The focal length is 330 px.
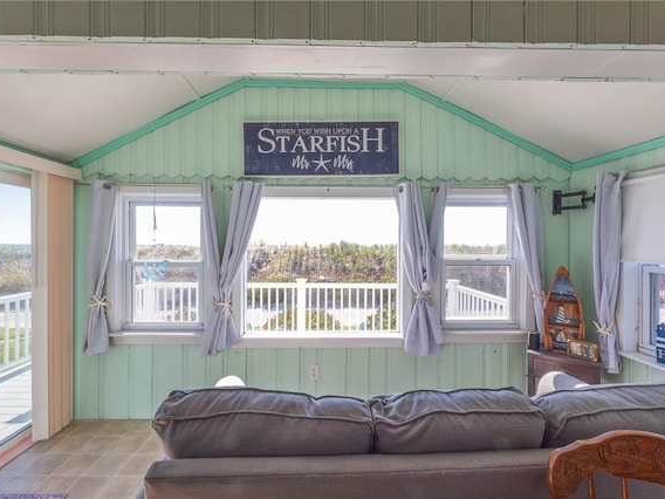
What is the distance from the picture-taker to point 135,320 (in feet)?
9.60

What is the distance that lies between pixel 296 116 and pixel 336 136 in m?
0.38

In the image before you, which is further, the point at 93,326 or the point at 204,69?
the point at 93,326

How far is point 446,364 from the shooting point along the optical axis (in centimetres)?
293

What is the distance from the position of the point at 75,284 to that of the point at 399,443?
2986 millimetres

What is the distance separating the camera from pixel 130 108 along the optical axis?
2450mm

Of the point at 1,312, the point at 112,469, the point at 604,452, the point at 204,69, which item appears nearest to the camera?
the point at 604,452

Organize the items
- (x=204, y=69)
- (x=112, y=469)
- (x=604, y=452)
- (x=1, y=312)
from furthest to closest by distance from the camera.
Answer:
(x=1, y=312) → (x=112, y=469) → (x=204, y=69) → (x=604, y=452)

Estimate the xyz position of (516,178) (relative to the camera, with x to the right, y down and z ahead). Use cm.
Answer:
(160, -62, 292)

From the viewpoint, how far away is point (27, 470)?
7.06 feet

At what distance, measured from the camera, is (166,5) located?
1.01 meters

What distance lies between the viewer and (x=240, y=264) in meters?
2.80

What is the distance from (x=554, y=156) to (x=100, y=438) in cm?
437

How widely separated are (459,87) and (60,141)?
10.1 ft

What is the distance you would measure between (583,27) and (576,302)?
90.3 inches

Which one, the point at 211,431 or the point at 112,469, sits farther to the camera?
the point at 112,469

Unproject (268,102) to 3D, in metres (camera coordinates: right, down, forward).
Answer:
(-0.55, -1.26, 2.83)

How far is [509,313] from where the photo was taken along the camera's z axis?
9.99ft

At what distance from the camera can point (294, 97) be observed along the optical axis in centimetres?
283

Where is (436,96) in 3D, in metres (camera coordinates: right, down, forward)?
(0.88, -1.30, 2.85)

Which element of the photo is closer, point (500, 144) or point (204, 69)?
point (204, 69)

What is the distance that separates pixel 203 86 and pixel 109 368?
2.50m

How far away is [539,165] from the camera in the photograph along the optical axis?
293cm
